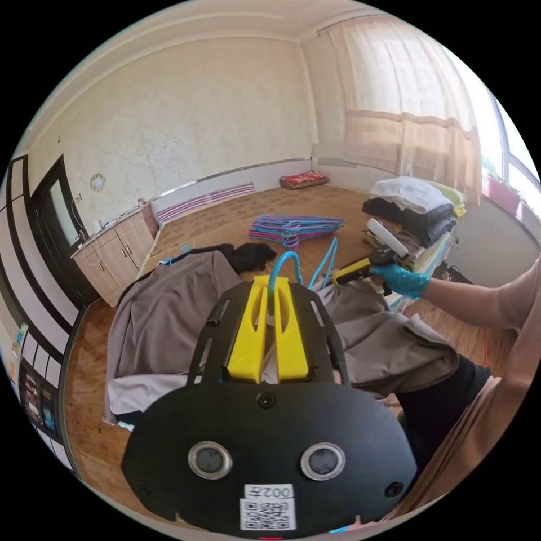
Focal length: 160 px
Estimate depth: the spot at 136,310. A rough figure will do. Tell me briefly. It's 0.5 metres away.
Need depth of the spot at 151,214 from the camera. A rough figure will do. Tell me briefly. Its depth is about 1.4 metres.
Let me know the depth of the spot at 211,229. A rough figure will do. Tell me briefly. I'd say 1.1 metres.
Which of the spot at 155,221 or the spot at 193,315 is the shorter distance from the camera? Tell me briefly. The nearer one is the spot at 193,315.
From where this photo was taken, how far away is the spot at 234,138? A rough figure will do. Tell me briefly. It's about 1.5 metres away.
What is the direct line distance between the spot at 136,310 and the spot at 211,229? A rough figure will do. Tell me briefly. Roughly 0.8 metres in a straight line.
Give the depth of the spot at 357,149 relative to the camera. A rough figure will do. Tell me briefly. Close to 1.3 metres.
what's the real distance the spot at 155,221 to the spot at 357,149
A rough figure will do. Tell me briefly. I get 2.5 metres.
